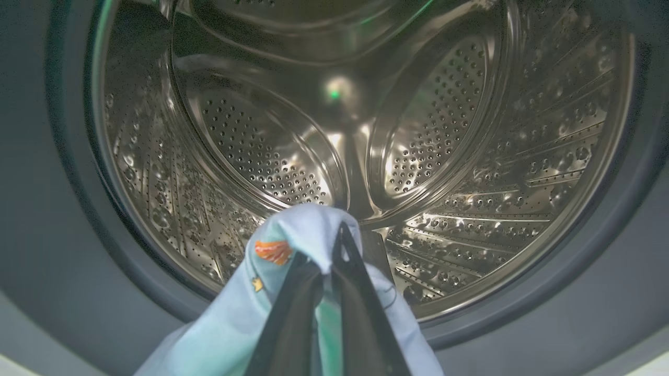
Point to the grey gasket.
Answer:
(58, 198)

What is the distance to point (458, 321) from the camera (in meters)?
0.22

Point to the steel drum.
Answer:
(261,146)

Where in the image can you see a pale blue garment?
[308, 224]
